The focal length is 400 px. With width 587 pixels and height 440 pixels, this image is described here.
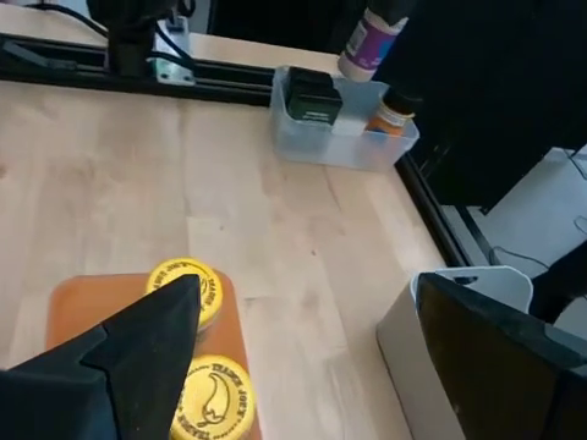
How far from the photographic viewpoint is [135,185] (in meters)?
0.419

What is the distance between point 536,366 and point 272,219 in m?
0.387

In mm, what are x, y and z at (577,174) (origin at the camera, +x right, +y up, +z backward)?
(1813, 294, -2623)

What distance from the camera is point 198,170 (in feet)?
1.508

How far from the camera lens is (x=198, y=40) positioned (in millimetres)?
642

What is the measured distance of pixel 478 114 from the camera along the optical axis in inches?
58.88

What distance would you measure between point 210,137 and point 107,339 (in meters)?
0.460

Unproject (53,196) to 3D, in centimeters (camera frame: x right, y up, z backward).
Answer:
(-23.9, 2.4, -37.9)

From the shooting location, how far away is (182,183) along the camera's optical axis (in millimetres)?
440

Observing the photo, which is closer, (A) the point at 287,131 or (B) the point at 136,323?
(B) the point at 136,323

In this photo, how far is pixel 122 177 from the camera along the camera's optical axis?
0.419 m

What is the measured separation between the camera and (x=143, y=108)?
0.502 m

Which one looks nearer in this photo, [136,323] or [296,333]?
[136,323]

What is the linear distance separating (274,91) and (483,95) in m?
1.160

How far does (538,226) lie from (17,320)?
234.5cm

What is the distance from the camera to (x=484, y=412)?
0.079 m

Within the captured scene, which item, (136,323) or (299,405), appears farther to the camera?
(299,405)
